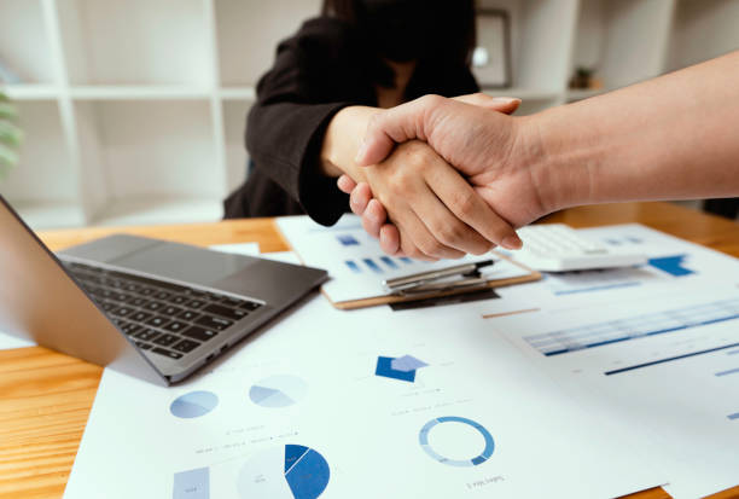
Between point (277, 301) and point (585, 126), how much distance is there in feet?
1.08

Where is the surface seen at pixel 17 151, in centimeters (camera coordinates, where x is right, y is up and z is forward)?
(-126, 35, 172)

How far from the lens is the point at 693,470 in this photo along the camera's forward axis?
30cm

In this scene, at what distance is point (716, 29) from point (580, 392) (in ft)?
7.93

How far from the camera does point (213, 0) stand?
150 cm

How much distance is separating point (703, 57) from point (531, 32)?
2.72ft

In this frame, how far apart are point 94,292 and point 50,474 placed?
260 millimetres

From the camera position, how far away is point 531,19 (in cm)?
199

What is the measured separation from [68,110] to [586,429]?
1691mm

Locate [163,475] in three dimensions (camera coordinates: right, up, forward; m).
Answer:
(-0.12, -0.14, 0.29)

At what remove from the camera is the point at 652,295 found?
55 centimetres

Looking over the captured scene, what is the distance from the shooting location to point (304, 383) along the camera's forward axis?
38cm

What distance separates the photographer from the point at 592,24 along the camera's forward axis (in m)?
2.18

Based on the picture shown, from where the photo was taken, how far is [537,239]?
0.67 meters

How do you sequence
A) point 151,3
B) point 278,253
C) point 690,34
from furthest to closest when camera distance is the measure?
1. point 690,34
2. point 151,3
3. point 278,253

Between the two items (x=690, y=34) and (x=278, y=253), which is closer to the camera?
(x=278, y=253)

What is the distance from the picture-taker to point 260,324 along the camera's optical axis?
1.51 ft

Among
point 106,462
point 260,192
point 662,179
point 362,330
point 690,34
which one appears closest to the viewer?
point 106,462

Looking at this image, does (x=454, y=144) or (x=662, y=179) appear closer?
(x=662, y=179)

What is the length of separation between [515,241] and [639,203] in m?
0.65

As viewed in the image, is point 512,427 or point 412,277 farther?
point 412,277

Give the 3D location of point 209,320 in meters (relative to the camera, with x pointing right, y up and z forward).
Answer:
(-0.15, -0.07, 0.45)

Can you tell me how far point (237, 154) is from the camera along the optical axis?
78.3 inches
